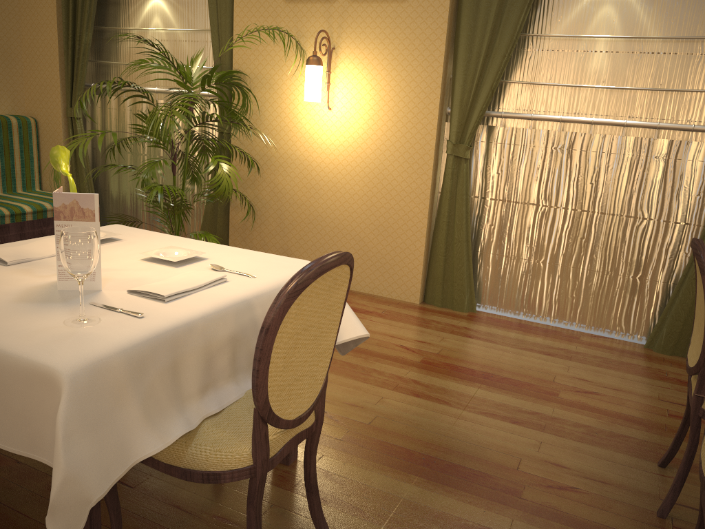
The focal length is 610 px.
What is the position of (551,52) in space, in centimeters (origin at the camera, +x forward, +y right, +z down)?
(382, 125, -133)

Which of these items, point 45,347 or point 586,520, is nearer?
point 45,347

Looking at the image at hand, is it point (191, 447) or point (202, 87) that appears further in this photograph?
point (202, 87)

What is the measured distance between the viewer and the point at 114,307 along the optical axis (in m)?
1.58

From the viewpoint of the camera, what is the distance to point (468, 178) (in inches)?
159

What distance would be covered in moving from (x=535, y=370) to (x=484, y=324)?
714mm

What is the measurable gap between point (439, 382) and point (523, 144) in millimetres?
1769

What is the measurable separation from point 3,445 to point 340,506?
43.2 inches

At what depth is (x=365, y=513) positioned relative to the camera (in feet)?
6.67

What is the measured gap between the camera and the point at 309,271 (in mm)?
1404

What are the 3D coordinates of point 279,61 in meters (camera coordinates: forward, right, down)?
(4.41, -0.53, -1.47)

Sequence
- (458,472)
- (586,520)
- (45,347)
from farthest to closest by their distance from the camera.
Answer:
1. (458,472)
2. (586,520)
3. (45,347)

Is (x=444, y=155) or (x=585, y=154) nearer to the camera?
(x=585, y=154)

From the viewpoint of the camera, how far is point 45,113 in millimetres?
5571

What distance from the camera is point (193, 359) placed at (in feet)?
5.17

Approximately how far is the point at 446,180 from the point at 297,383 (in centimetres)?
274

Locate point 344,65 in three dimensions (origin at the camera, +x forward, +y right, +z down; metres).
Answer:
(4.20, -0.05, -1.37)

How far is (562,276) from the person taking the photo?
4.00 meters

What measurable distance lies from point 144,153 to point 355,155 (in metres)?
2.16

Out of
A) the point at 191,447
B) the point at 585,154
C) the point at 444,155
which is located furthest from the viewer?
the point at 444,155

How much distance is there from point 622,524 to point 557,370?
130cm

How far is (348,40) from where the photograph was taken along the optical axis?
4.15 m

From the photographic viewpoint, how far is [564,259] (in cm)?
398
